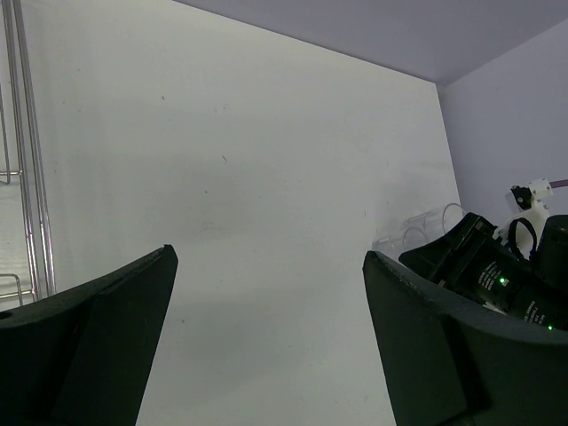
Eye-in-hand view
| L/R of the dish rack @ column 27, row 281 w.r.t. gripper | Left. |
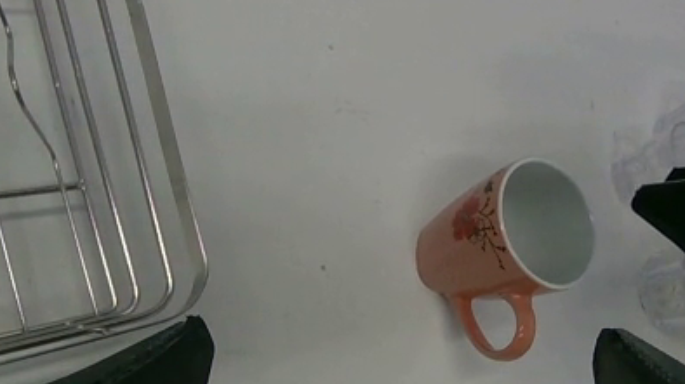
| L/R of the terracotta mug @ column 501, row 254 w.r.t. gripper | Right. |
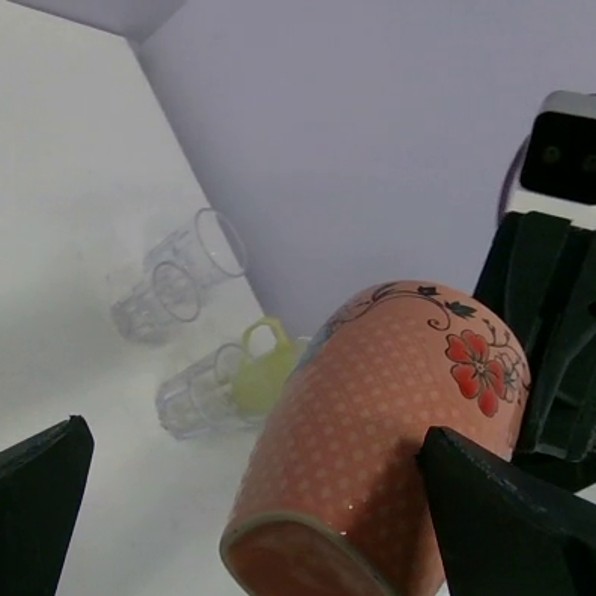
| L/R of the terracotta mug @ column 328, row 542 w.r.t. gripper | Right. |
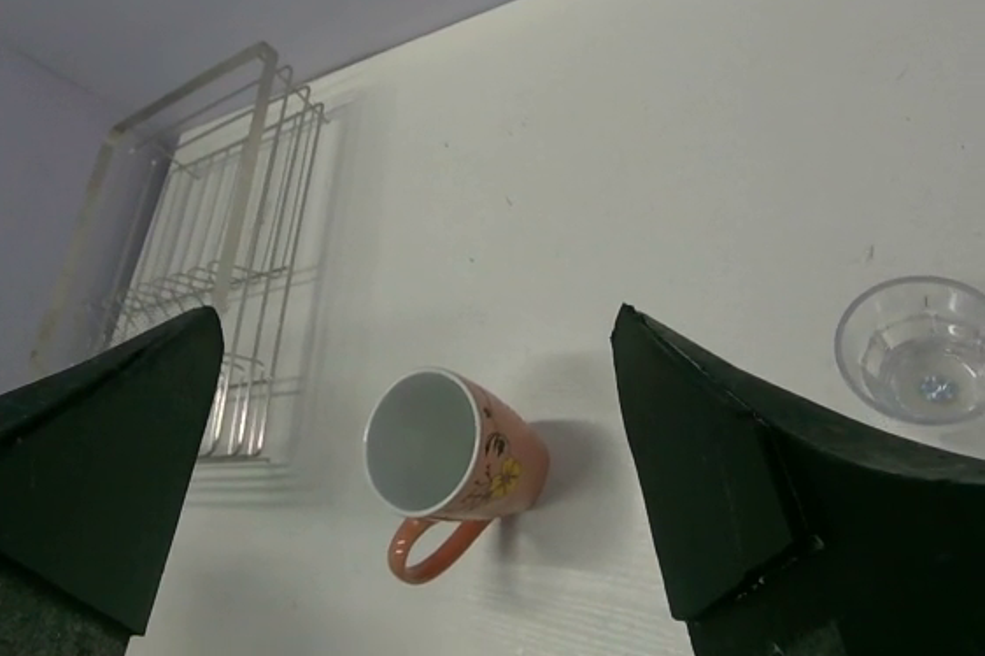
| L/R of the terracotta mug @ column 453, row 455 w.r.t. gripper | Right. |
